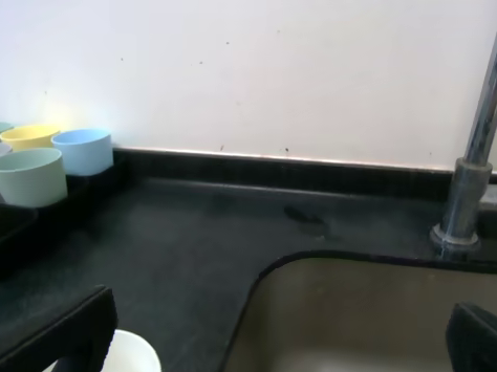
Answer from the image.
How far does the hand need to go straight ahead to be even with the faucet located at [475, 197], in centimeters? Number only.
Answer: 25.7
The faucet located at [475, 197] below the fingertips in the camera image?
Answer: no
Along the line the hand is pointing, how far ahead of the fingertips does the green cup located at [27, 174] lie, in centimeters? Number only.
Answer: 27.5
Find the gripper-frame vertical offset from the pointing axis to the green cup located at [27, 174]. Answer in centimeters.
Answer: down 8.9
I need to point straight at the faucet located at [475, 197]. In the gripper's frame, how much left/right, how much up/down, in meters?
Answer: right 0.205; down 0.104
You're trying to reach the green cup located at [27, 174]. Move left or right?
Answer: left
